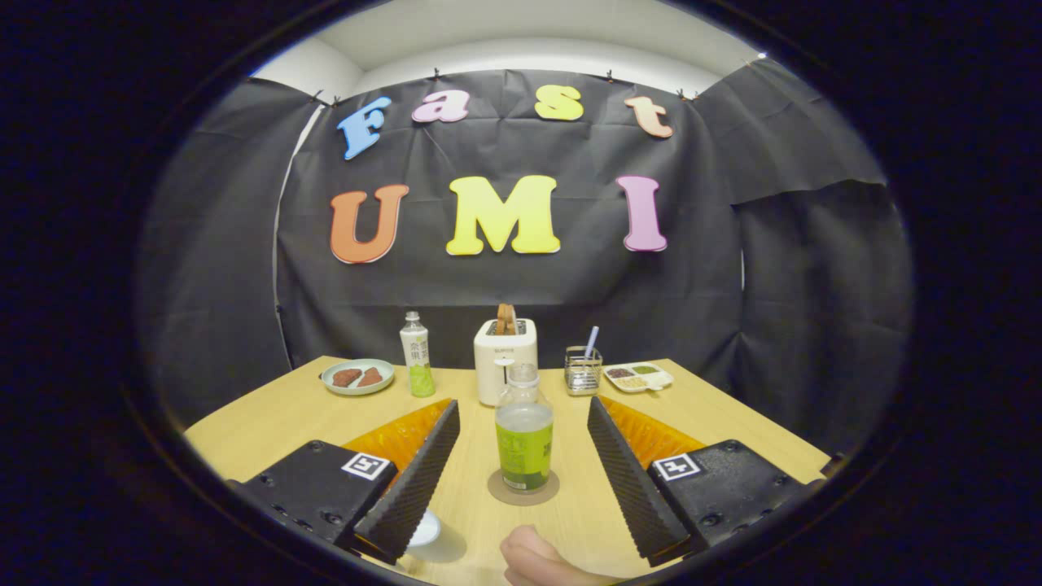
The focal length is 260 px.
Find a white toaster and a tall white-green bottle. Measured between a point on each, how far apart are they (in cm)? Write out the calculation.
White toaster: at (505, 357), depth ≈ 47.9 cm
Tall white-green bottle: at (416, 353), depth ≈ 50.9 cm
Difference in the image plane ≈ 19.3 cm
Depth difference = 50.9 - 47.9 = 3.0 cm
Total distance = √(difference in the image plane² + depth difference²) = √(19.3² + 3.0²) = 19.5 cm
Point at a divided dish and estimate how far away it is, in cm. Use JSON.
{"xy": [637, 377], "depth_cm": 59.5}
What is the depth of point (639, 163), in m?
0.751
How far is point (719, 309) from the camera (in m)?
0.784
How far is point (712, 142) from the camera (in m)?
0.691
